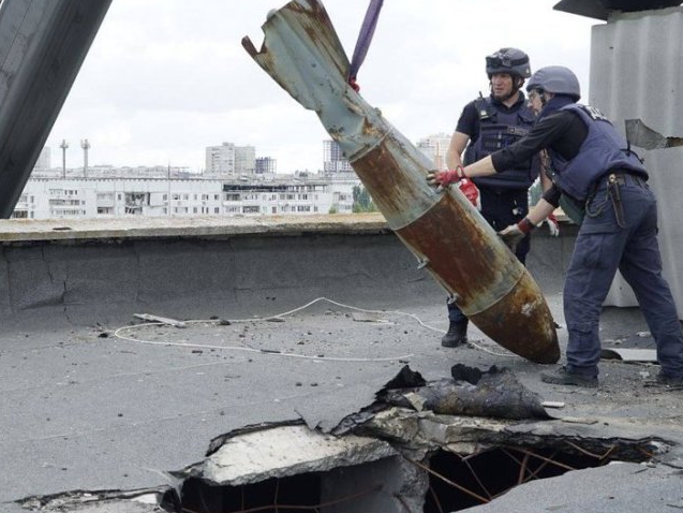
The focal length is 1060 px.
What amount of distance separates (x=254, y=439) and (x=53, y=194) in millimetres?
59113

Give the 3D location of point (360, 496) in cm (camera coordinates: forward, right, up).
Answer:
(496, 9, -112)

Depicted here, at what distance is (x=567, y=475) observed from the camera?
412cm

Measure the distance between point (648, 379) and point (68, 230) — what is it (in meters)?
3.80

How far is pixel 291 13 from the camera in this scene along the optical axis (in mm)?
5433

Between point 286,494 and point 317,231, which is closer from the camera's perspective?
point 286,494

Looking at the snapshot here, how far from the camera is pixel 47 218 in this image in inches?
293

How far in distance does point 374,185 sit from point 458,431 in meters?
1.49

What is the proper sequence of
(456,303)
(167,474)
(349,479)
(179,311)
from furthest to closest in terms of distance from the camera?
(179,311) > (456,303) > (349,479) > (167,474)

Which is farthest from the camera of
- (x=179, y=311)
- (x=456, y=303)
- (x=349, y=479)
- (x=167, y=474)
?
(x=179, y=311)

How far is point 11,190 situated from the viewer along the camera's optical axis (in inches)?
379

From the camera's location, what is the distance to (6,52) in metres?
8.39

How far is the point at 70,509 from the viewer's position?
3.63 meters

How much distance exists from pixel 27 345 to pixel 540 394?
313 cm

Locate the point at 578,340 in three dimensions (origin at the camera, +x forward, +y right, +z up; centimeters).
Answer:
(561, 125, -44)

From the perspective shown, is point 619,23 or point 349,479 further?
point 619,23

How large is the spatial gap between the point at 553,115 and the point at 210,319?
3.14 metres

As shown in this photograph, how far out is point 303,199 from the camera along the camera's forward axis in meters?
67.8

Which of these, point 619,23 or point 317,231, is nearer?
point 619,23

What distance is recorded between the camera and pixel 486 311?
19.1 feet

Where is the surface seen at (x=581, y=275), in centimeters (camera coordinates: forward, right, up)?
(558, 126, -10)

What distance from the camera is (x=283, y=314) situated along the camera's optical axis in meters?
7.88

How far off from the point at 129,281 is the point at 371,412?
3.07 m
